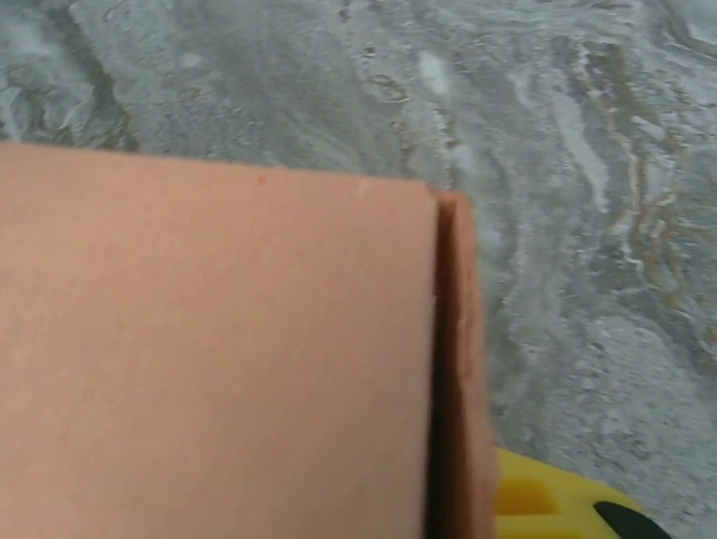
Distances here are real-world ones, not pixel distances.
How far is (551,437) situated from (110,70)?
0.777 feet

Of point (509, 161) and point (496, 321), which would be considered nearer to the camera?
point (496, 321)

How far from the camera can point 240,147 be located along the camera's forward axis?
0.647 feet

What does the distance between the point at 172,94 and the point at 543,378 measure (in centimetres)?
19.0

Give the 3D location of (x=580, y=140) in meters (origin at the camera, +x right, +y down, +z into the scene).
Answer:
(0.093, -0.054, 0.200)

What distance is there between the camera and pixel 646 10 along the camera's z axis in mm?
257

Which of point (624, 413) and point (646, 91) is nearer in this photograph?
point (624, 413)

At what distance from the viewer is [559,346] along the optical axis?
0.488 ft

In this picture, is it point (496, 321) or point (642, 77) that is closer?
point (496, 321)

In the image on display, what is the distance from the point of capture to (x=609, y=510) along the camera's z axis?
0.060m

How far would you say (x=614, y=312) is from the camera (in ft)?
0.509

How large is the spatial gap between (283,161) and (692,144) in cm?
17.0

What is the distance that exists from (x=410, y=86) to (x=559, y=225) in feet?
0.309

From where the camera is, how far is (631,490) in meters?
0.125

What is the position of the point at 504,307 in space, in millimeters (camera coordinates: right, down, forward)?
(47, 12, 156)

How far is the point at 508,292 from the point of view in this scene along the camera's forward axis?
0.159 metres

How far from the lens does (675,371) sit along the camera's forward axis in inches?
5.66
